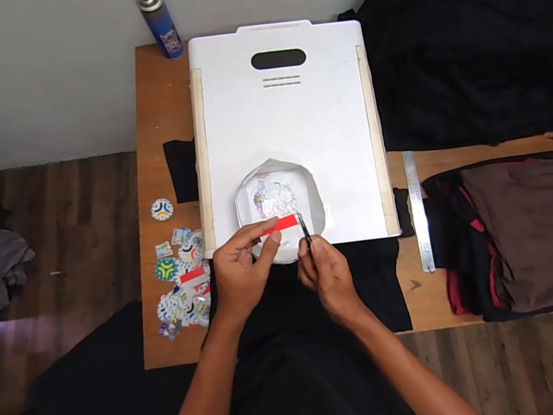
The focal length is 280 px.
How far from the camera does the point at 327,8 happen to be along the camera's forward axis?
31.55 inches

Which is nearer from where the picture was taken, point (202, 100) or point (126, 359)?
point (202, 100)

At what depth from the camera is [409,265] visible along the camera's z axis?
0.702 meters

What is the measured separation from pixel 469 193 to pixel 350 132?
306 millimetres

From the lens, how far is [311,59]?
0.619 meters

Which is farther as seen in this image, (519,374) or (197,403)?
(519,374)

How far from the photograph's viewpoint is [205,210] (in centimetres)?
56.8

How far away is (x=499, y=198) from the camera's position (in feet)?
2.008

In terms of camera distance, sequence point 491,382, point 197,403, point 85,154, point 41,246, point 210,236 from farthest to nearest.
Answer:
point 85,154, point 41,246, point 491,382, point 210,236, point 197,403

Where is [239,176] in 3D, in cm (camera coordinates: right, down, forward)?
(-7.8, -6.5, 58.5)

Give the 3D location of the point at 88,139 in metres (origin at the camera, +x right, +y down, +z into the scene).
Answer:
(-1.151, -0.418, 1.694)

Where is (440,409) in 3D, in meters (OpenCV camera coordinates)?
(0.207, 0.254, 0.348)

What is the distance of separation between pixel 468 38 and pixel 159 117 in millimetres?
747

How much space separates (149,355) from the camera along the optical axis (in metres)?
0.654

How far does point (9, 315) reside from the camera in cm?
146.4

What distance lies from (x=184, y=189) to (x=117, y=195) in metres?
1.078

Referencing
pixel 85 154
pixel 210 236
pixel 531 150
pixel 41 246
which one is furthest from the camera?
pixel 85 154

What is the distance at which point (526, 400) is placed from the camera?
4.431 feet

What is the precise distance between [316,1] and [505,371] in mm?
1834

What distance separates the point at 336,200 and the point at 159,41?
0.664 metres

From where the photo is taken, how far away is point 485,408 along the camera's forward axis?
133.7 cm

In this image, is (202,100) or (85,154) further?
(85,154)

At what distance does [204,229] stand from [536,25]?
0.732m
